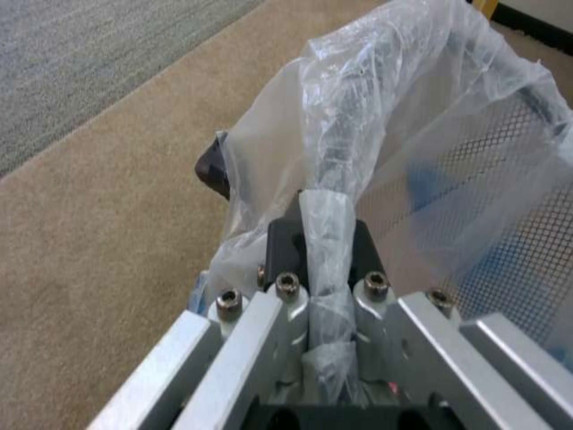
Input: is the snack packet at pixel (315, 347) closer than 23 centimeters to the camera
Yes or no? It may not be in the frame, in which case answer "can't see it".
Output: can't see it
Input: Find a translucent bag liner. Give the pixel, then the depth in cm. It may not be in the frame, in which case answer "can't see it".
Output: (382, 119), 12.1 centimeters
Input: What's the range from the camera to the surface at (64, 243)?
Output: 35.9 centimeters.
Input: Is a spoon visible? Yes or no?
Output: No.
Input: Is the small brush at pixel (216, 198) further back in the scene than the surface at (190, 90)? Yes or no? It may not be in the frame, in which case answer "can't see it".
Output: can't see it
